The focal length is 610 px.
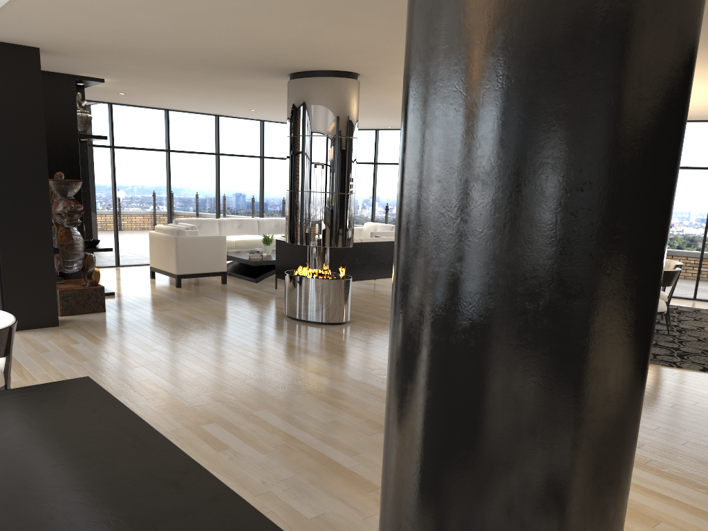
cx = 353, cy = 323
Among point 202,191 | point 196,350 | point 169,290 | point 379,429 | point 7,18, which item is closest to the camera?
point 379,429

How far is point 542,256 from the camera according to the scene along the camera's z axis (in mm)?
1787

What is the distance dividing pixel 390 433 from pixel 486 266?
70cm

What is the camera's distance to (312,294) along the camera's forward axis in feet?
22.8

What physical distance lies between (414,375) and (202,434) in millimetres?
2266

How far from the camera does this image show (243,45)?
211 inches

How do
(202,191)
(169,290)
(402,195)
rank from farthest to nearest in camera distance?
1. (202,191)
2. (169,290)
3. (402,195)

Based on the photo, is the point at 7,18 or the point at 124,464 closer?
the point at 124,464

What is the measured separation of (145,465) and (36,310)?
19.3ft

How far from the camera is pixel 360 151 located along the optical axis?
43.6 ft

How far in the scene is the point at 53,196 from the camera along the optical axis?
7088 mm

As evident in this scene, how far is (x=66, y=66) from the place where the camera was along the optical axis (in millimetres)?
6778

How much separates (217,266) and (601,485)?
7957 millimetres

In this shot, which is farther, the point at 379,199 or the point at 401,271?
the point at 379,199

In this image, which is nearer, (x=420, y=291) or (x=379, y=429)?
(x=420, y=291)

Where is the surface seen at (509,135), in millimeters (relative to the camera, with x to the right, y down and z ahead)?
(443, -536, 1734)

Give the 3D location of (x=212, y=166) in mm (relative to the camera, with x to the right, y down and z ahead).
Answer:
(-2678, -2974, 11561)

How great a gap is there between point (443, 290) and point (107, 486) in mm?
1164

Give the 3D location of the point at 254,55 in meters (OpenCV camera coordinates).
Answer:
(-0.95, -2.54, 5.78)

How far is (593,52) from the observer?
1.66 meters

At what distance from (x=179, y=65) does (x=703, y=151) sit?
25.4ft

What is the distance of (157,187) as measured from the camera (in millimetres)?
10954

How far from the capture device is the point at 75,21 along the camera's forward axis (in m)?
4.74
